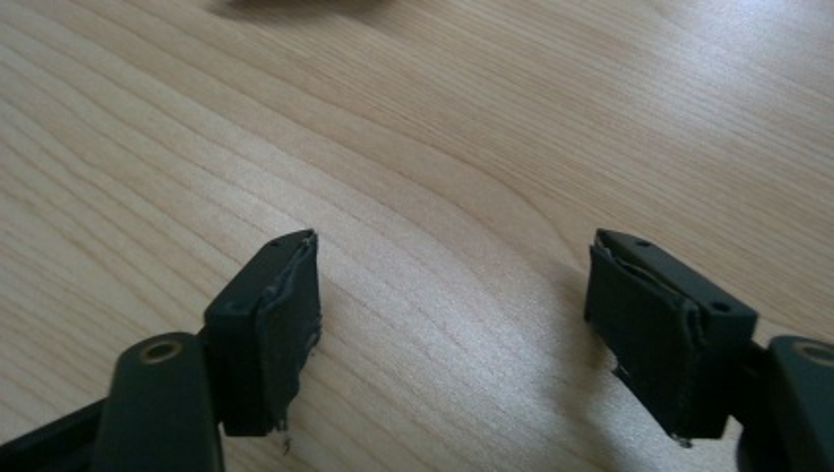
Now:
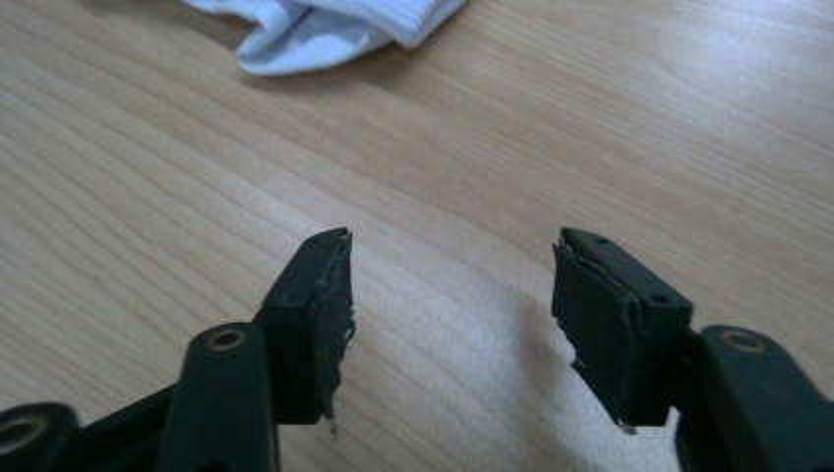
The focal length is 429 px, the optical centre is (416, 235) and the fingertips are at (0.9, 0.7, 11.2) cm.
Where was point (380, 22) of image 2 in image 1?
out of view
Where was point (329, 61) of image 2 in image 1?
out of view
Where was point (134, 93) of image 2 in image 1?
[85, 15]
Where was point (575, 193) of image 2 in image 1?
[582, 140]
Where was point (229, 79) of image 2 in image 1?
[193, 6]
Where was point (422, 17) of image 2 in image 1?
out of view
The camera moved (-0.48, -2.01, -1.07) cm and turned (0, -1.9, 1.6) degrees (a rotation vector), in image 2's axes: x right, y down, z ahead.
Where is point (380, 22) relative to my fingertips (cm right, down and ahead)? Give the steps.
Match in image 1: out of view, so can't triangulate
Depth by eye ~ 15.5 cm
Right of the camera = (x - centre x) * depth / focal length = (380 - 416) * 15.5 / 429 = -1.3 cm
Down from the camera = (y - centre y) * depth / focal length = (22 - 235) * 15.5 / 429 = -7.7 cm
Offset = (right, down, depth) - fingertips = (-1.3, -7.7, 15.5) - (0.9, 0.7, 11.2) = (-2.2, -8.4, 4.3) cm
Between the fingers? no
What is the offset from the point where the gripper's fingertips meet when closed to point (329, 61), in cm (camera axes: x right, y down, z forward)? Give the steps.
Match in image 1: out of view, so can't triangulate
Depth by eye ~ 15.9 cm
Right of the camera = (x - centre x) * depth / focal length = (329 - 416) * 15.9 / 429 = -3.2 cm
Down from the camera = (y - centre y) * depth / focal length = (61 - 235) * 15.9 / 429 = -6.4 cm
Offset = (right, down, depth) - fingertips = (-3.2, -6.4, 15.9) - (0.9, 0.7, 11.2) = (-4.1, -7.1, 4.7) cm
Between the fingers? no
